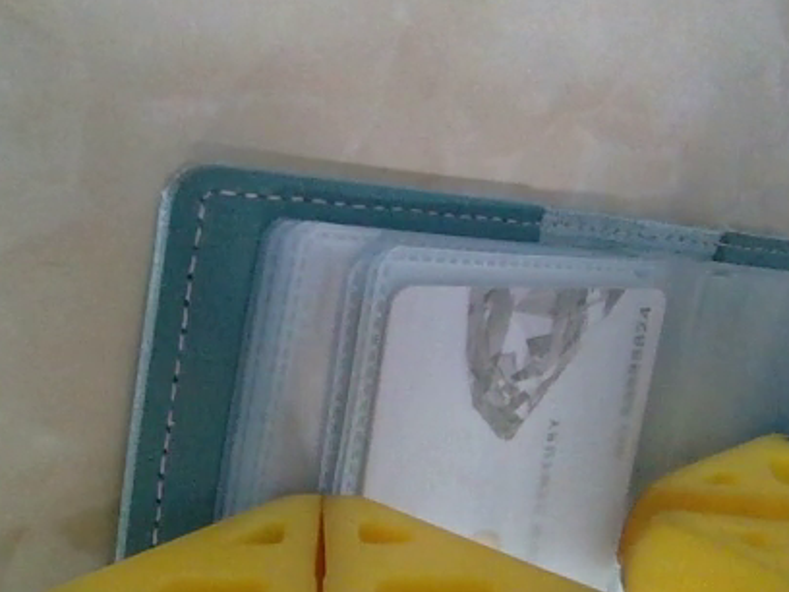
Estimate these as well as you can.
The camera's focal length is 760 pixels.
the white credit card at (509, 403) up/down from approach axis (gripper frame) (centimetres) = up 0.7
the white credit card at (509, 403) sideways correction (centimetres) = right 2.6
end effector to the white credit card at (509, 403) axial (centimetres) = 1.6
